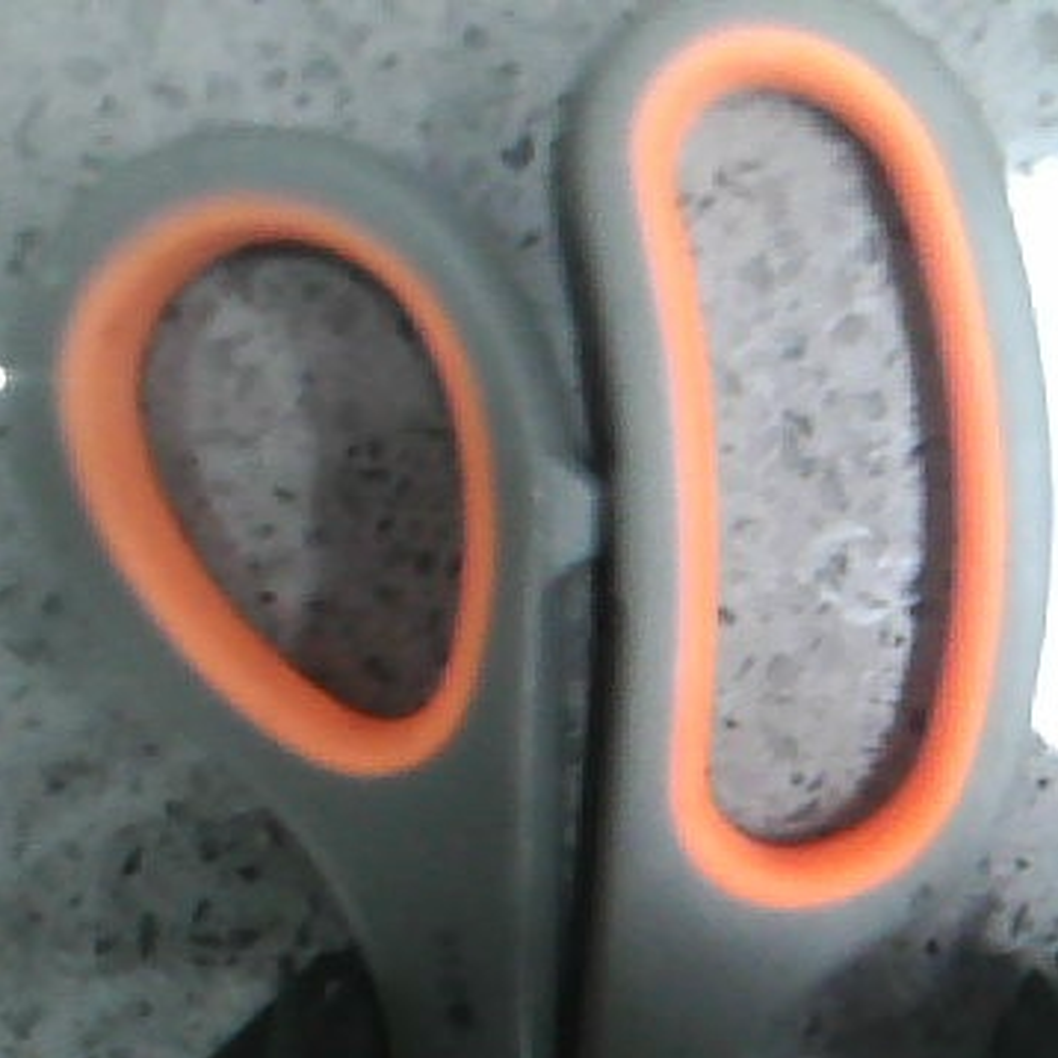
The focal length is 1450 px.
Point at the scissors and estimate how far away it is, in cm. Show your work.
Position in the image: (580, 988)
Endpoints: (287, 822), (1046, 485)
Size in pixels = sqrt((1046 - 287)**2 + (822 - 485)**2) = 830 px
Actual size ~ 6.5 cm
Depth = focal length * actual size / size in pixels = 1450 * 6.5 / 830 = 11.4 cm
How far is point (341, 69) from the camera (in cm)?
11.4
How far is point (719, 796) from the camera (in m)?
0.124
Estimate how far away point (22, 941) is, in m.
0.124
